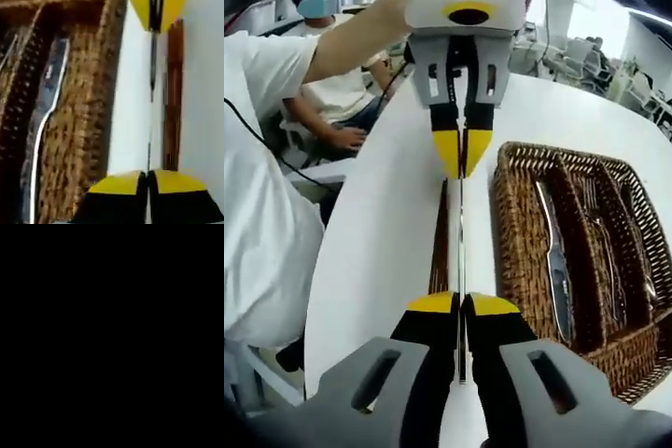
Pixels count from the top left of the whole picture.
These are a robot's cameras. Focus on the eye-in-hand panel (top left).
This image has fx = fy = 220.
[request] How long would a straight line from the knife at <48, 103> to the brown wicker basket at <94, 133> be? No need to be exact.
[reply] 7 cm
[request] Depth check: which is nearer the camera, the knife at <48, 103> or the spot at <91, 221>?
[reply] the spot at <91, 221>
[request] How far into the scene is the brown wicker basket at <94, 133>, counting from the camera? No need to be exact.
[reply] 17 cm
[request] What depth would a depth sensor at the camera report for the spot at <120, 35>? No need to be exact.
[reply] 24 cm
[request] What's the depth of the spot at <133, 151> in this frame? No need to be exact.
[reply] 20 cm
